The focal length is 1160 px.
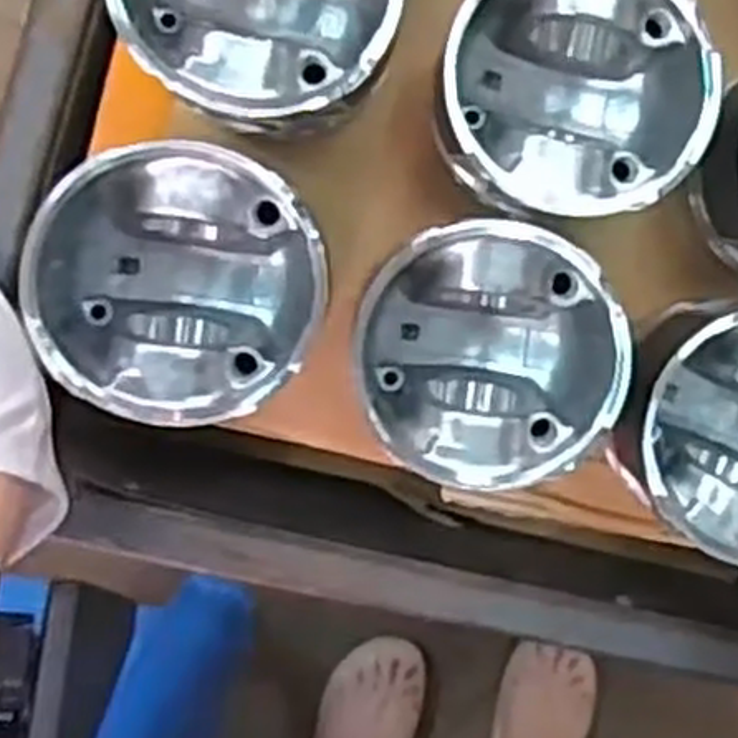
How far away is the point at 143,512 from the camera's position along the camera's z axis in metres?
0.474

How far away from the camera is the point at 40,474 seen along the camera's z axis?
1.417 ft

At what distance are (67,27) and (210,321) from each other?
0.131 meters

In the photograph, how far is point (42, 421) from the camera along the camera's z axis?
44.8 cm

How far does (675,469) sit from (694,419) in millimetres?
43

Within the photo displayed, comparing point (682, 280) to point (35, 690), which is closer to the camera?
point (35, 690)

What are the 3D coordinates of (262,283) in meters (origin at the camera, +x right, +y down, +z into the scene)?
(-0.038, -0.032, 0.442)

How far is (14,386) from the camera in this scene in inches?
17.40

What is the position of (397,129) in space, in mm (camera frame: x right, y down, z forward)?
(13, -97, 467)

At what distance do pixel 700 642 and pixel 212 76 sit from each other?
296mm

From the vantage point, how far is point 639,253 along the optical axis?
47.0cm

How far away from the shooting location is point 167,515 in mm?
476

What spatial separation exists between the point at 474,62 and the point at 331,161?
0.248 feet

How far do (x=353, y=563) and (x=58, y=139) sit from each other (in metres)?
0.201

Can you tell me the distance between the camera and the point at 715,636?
1.566 ft

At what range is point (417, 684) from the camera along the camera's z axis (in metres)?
1.142

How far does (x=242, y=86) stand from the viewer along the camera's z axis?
0.390 m

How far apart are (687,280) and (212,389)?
7.92 inches

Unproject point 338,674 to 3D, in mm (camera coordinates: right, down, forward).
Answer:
(-23, 286, 1134)
